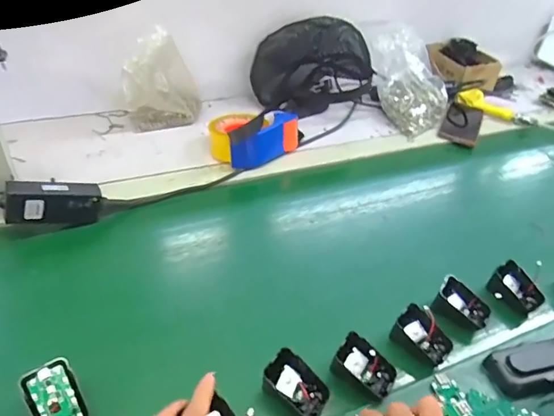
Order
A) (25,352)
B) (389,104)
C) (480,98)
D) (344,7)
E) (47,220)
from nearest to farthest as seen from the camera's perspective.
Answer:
(47,220)
(25,352)
(389,104)
(480,98)
(344,7)

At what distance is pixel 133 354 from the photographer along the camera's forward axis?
2.547ft

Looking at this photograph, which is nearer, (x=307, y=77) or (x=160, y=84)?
(x=160, y=84)

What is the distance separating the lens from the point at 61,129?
2.696 feet

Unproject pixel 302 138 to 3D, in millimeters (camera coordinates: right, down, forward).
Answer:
(47, -130, 836)

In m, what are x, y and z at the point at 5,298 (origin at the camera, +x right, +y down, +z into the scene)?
(-0.412, 0.137, 0.676)

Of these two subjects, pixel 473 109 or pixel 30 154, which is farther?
pixel 473 109

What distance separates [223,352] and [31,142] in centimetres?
50.4

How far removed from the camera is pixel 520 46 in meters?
1.283

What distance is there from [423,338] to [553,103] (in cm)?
86.5

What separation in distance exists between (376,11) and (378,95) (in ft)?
2.235

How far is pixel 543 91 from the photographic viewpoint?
44.80 inches

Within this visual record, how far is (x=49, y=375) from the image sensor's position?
430mm

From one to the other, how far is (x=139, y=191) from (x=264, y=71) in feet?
1.347

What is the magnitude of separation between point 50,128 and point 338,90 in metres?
0.586

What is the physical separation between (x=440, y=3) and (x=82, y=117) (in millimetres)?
1113

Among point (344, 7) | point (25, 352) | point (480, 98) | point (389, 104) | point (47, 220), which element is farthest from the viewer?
point (344, 7)

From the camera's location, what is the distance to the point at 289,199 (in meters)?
0.840

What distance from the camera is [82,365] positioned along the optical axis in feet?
2.407

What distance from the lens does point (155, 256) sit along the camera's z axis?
79.3 centimetres

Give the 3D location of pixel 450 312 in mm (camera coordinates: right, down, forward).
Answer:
(216, 130, 555)

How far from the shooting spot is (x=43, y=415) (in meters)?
0.411

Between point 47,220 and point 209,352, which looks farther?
point 209,352
